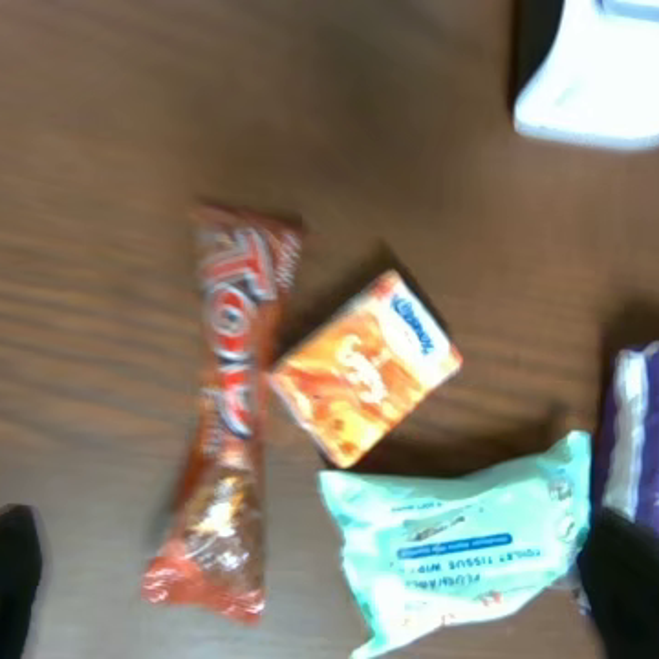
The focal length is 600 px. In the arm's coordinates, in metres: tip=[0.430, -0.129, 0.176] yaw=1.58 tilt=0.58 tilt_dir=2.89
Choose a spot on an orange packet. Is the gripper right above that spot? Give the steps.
Orange packet: pixel (378, 357)
Spot straight below the gripper: (241, 450)
Gap right in the picture ≈ 0.057 m
Gap up in the picture ≈ 0.039 m
Picture right, in the arm's axes = (cos(yaw), sin(yaw)) = (cos(1.58), sin(1.58)) = (-0.009, 1.000)
Picture up, in the arm's axes = (-sin(yaw), cos(yaw)) = (-1.000, -0.009)
Move = gap right * picture right + gap up * picture up = 0.057 * (-0.009, 1.000) + 0.039 * (-1.000, -0.009) = (-0.040, 0.057) m
New position = tip + move = (0.430, -0.129) + (-0.040, 0.057) = (0.390, -0.072) m
Length of the move = sqrt((-0.040)^2 + 0.057^2) = 0.070 m
Lined up (within 0.02 m)? 0.070 >= 0.02, so no
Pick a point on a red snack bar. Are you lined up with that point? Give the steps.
Red snack bar: pixel (205, 570)
Spot straight below the gripper: (241, 450)
Gap right in the picture ≈ -0.013 m
Gap up in the picture ≈ -0.049 m
Picture right, in the arm's axes = (cos(yaw), sin(yaw)) = (cos(1.58), sin(1.58)) = (-0.009, 1.000)
Picture up, in the arm's axes = (-sin(yaw), cos(yaw)) = (-1.000, -0.009)
Move = gap right * picture right + gap up * picture up = -0.013 * (-0.009, 1.000) + (-0.049) * (-1.000, -0.009) = (0.049, -0.013) m
New position = tip + move = (0.430, -0.129) + (0.049, -0.013) = (0.479, -0.142) m
Length of the move = sqrt(0.049^2 + (-0.013)^2) = 0.051 m
Lined up (within 0.02 m)? 0.051 >= 0.02, so no
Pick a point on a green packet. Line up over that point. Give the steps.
Green packet: pixel (458, 542)
Spot straight below the gripper: (241, 450)
Gap right in the picture ≈ 0.090 m
Gap up in the picture ≈ -0.037 m
Picture right, in the arm's axes = (cos(yaw), sin(yaw)) = (cos(1.58), sin(1.58)) = (-0.009, 1.000)
Picture up, in the arm's axes = (-sin(yaw), cos(yaw)) = (-1.000, -0.009)
Move = gap right * picture right + gap up * picture up = 0.090 * (-0.009, 1.000) + (-0.037) * (-1.000, -0.009) = (0.036, 0.090) m
New position = tip + move = (0.430, -0.129) + (0.036, 0.090) = (0.466, -0.039) m
Length of the move = sqrt(0.036^2 + 0.090^2) = 0.097 m
Already lined up (within 0.02 m)? 0.097 >= 0.02, so no
